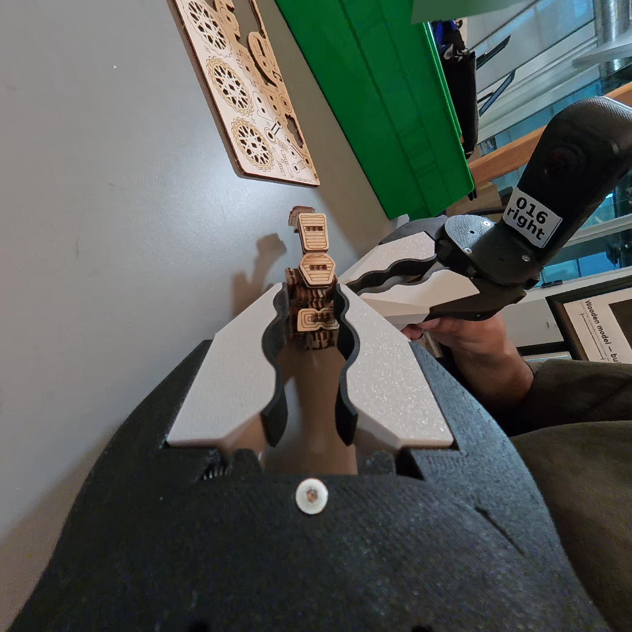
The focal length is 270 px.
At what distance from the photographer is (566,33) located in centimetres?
395.9

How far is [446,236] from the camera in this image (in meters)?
0.200

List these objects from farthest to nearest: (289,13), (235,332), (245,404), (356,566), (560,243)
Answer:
(289,13)
(560,243)
(235,332)
(245,404)
(356,566)

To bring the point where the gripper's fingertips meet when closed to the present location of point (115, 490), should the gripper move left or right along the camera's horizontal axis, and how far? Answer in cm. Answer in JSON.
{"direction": "left", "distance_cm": 4.1}

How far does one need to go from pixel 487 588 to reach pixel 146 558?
0.175 feet

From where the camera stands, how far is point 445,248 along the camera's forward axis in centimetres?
19.8

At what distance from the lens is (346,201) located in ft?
0.890

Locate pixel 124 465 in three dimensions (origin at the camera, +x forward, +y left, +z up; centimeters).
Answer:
(5.8, 4.2, -3.3)

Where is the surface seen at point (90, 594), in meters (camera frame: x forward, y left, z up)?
(0.039, 0.033, -0.041)

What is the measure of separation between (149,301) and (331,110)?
305 millimetres

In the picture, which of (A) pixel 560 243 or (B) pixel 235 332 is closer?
(B) pixel 235 332

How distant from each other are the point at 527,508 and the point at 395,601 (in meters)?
0.033

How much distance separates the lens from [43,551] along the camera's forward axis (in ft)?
0.229

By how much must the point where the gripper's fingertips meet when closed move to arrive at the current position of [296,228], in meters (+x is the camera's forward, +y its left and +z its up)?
(0.008, 0.012, 0.038)

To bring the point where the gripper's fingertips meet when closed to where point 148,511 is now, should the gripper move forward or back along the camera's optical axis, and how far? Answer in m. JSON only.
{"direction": "back", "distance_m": 0.101}

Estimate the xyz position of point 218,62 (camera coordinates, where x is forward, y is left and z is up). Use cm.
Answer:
(16.3, 6.0, 15.6)

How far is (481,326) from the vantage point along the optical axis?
244mm

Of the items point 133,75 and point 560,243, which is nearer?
point 133,75

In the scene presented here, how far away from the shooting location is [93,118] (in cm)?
10.3

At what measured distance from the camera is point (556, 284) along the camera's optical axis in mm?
2918

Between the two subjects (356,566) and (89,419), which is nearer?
(356,566)

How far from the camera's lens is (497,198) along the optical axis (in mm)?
3492

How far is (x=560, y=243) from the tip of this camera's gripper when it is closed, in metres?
0.171

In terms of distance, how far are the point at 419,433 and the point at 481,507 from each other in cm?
1.7

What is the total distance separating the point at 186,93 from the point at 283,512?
0.628 ft

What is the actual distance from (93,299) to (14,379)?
30 mm

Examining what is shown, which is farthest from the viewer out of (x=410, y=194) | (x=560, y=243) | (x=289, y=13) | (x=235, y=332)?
(x=410, y=194)
